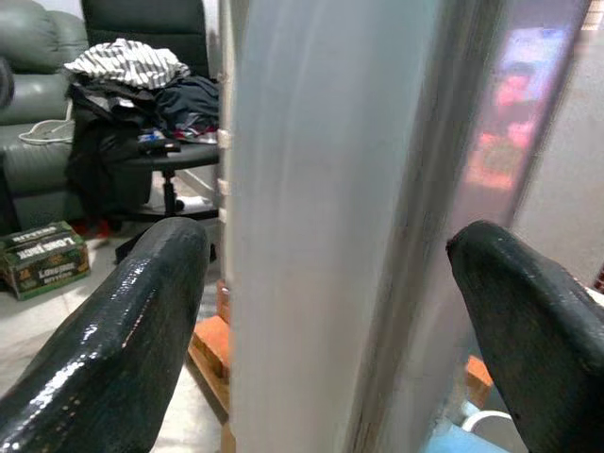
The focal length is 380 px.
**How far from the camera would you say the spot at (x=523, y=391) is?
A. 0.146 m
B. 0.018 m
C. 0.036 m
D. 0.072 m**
D.

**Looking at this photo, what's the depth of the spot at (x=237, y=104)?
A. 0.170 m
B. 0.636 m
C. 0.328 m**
A.

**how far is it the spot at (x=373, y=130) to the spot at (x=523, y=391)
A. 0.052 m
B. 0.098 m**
B.

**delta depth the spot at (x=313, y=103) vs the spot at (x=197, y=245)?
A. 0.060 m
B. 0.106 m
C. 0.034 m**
A.

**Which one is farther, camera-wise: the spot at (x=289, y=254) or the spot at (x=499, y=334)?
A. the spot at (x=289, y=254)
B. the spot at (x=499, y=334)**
A.

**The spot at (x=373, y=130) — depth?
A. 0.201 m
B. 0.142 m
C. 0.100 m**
B.

